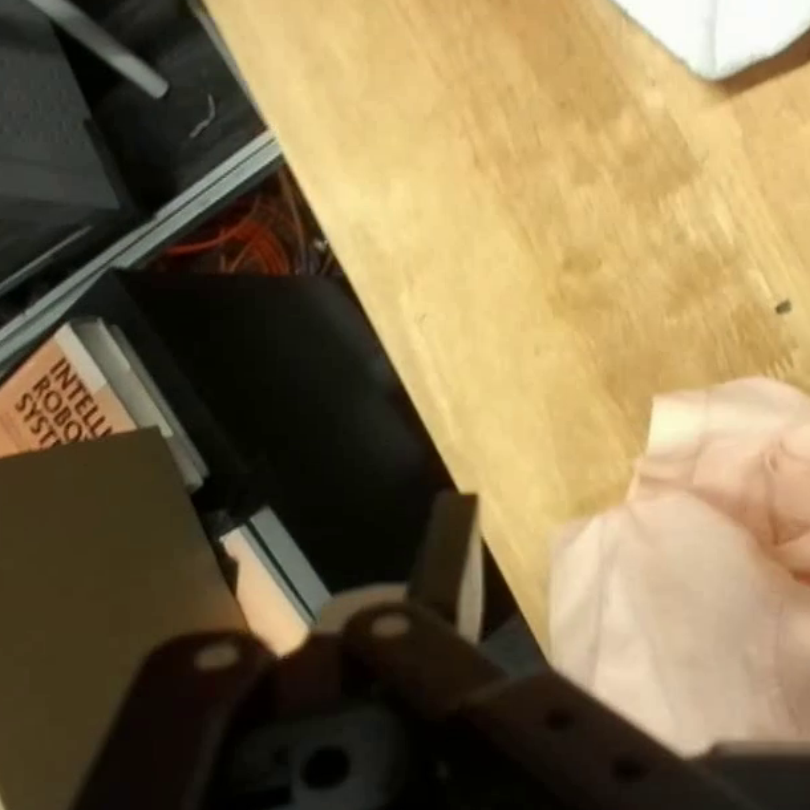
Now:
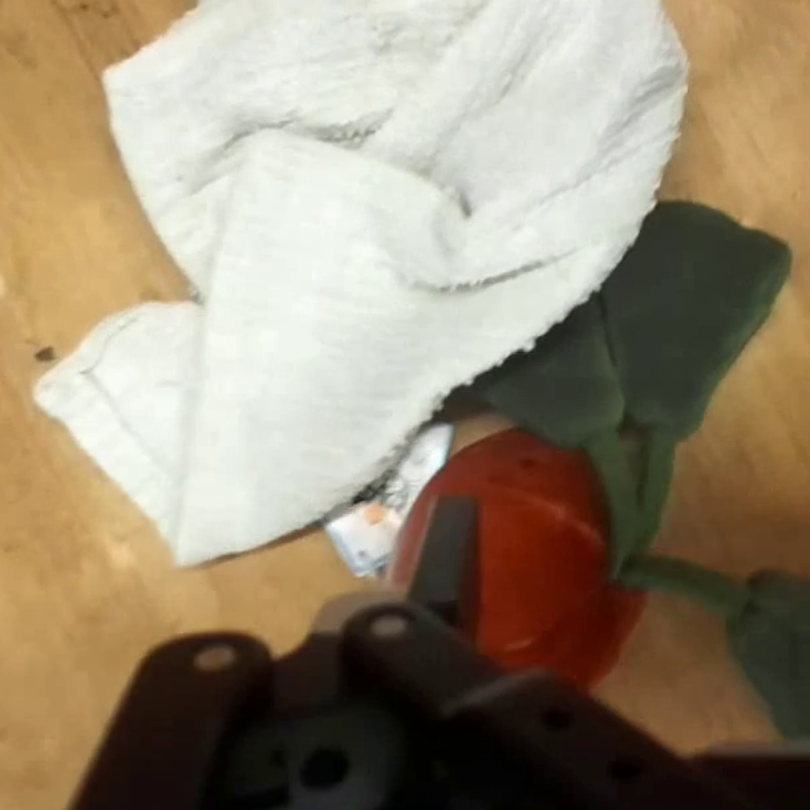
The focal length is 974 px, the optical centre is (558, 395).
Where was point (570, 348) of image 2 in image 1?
out of view
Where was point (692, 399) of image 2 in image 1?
out of view
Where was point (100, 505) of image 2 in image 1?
[636, 53]
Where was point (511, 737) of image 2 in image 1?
on the gripper
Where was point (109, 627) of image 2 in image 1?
[651, 161]
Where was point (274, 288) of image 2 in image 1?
out of view
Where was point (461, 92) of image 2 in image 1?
out of view
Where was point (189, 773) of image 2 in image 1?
on the gripper
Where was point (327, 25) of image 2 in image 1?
out of view
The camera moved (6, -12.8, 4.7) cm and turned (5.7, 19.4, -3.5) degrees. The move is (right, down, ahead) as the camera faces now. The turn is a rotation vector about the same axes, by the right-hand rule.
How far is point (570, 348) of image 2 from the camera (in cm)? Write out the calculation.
Match in image 1: out of view, so can't triangulate
Estimated depth: about 27.4 cm
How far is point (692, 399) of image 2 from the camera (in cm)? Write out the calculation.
Match in image 1: out of view, so can't triangulate
Estimated depth: about 28.2 cm
